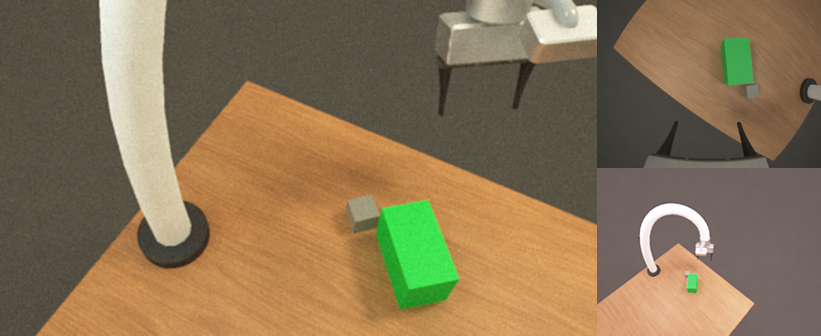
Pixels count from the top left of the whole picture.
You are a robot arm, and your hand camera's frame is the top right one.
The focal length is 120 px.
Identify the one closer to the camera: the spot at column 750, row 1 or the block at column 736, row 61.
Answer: block at column 736, row 61
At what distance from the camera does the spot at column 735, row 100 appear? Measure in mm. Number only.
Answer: 324
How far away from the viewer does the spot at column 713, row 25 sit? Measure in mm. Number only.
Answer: 311
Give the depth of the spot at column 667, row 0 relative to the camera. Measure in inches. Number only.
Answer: 11.9
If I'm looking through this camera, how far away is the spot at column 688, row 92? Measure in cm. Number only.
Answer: 32.0
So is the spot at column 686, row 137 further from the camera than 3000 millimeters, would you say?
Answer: no
